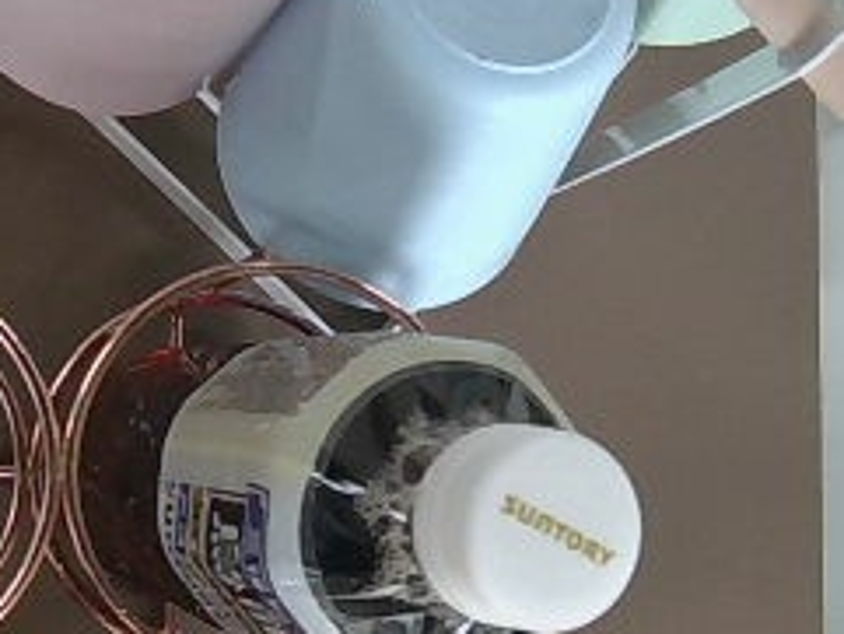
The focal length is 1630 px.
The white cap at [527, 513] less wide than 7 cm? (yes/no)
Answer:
yes
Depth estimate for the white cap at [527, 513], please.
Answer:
Close to 9.3 in.
